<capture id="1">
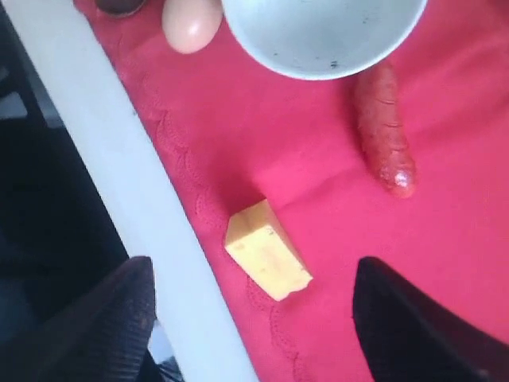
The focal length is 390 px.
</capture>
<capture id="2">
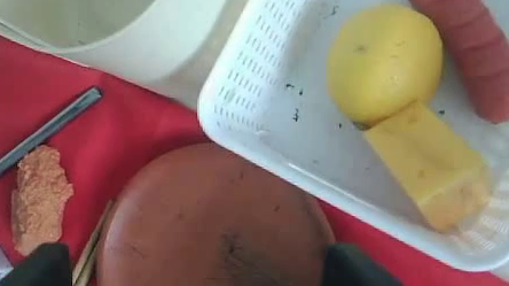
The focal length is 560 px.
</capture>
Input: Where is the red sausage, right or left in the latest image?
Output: Right
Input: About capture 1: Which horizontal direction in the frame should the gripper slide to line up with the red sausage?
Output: Right
